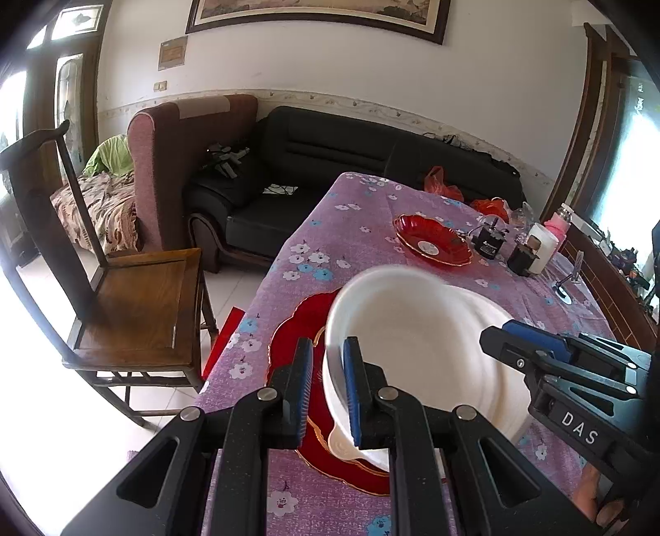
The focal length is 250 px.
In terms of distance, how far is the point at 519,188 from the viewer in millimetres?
1283

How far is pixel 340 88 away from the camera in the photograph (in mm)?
1340

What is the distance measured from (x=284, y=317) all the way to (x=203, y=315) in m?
0.756

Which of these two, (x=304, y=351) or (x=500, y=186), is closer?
(x=304, y=351)

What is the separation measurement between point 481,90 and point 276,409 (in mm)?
1991

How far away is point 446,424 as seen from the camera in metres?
0.065

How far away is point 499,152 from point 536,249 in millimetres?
1473

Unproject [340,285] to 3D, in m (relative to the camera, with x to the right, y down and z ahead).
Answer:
(0.014, 0.009, 0.317)

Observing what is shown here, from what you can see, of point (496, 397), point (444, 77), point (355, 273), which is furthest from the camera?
point (444, 77)

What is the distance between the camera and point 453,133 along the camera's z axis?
1384 millimetres

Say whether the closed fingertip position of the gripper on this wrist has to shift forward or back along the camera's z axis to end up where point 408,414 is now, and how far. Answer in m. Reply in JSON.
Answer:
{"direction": "back", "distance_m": 0.065}

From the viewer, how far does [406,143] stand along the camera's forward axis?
1329 millimetres

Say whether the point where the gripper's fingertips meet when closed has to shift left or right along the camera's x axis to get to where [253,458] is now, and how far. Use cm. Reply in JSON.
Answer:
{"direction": "left", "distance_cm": 1.8}

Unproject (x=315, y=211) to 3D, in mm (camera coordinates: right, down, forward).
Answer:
(-27, -126, 472)

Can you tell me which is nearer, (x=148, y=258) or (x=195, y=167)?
(x=148, y=258)

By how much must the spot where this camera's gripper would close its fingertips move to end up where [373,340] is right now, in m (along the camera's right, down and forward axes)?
(0.028, 0.005, 0.026)

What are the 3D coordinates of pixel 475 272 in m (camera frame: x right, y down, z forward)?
(0.273, -0.010, 0.419)

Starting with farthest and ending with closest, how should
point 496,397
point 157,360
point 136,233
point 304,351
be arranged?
1. point 136,233
2. point 157,360
3. point 496,397
4. point 304,351

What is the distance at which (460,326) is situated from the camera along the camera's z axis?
0.555 feet

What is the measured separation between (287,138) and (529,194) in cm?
186.6

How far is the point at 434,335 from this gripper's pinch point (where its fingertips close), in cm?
8.9

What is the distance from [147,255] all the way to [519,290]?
103.6cm

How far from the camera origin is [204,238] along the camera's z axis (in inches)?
48.77

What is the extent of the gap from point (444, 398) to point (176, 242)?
139.8 centimetres

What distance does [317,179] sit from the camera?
141.9cm

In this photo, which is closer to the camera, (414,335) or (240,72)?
(414,335)

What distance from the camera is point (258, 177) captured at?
129.8cm
